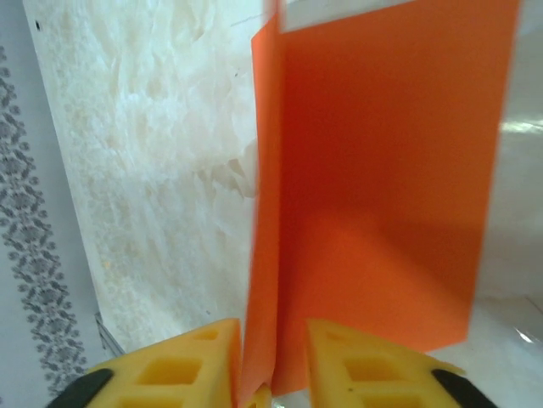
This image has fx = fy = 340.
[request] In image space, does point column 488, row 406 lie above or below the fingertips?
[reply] below
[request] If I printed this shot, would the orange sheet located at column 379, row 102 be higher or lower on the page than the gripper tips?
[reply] higher
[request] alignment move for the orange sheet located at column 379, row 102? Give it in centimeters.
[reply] right 3.3, up 5.7
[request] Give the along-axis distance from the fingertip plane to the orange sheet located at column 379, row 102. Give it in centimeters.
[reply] 3.8
